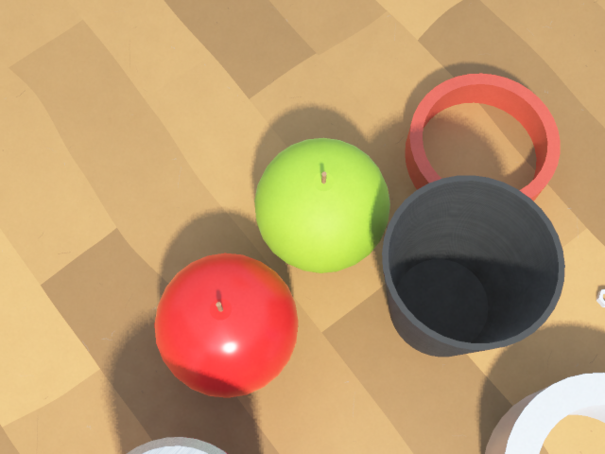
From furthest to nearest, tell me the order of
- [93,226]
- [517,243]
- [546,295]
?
[93,226] > [517,243] > [546,295]

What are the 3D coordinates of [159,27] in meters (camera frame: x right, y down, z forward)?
(-0.097, -0.135, 0.522)

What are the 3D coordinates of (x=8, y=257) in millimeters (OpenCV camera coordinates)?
(-178, 19, 468)

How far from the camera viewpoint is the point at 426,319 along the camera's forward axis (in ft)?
1.48

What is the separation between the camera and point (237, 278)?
394 mm

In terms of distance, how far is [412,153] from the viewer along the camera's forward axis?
46.5 centimetres

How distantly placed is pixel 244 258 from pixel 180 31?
7.60 inches

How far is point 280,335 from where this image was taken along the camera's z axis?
39.4 centimetres

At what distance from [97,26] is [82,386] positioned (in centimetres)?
24.2

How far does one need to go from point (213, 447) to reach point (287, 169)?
15.5cm

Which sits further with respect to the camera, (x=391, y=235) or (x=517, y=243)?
(x=517, y=243)

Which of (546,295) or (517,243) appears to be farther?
(517,243)

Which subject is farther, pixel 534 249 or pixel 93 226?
pixel 93 226

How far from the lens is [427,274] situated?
460mm

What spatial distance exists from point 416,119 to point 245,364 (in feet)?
0.62

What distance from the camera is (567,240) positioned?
0.47 m

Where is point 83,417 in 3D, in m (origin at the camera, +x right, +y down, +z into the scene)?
(-0.124, 0.108, 0.437)

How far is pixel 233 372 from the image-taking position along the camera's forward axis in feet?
1.27

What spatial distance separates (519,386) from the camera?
17.42 inches

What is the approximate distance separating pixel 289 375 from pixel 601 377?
0.17 metres

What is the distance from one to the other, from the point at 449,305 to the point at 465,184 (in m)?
0.10

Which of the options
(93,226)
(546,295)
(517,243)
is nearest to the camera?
(546,295)

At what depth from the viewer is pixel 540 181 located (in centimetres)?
45.9
